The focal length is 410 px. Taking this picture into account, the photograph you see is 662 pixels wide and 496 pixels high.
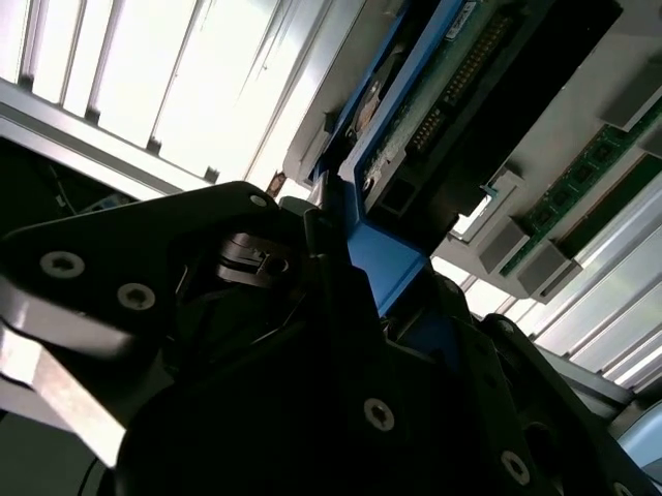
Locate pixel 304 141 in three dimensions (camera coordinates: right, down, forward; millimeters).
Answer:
(-15, -65, 251)

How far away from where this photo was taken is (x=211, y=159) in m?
0.265

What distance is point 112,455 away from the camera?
0.061 metres

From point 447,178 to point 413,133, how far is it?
0.016 metres

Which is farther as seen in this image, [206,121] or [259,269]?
[206,121]

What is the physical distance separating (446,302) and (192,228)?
0.233 feet

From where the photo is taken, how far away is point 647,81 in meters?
0.218

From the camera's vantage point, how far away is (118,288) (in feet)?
0.224

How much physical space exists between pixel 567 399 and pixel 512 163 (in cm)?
18.5

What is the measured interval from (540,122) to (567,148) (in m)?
0.025

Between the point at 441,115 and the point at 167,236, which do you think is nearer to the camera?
the point at 167,236

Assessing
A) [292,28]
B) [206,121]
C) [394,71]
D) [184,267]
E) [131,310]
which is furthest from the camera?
[206,121]

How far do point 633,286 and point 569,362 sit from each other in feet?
0.271

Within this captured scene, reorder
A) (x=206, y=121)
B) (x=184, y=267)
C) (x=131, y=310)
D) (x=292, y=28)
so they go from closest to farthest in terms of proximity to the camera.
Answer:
(x=131, y=310) < (x=184, y=267) < (x=292, y=28) < (x=206, y=121)

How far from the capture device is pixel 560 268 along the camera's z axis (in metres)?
0.264

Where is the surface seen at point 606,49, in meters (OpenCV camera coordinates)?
(0.151, -0.107, 0.220)

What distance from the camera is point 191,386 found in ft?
0.211

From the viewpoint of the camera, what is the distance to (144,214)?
0.087 meters

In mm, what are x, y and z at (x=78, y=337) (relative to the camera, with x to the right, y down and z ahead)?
(-39, 14, 63)

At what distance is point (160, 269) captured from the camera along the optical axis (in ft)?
0.250

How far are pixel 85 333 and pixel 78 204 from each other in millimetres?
1324

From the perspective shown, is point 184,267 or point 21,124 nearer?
point 184,267

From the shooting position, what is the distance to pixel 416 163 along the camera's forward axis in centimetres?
11.4
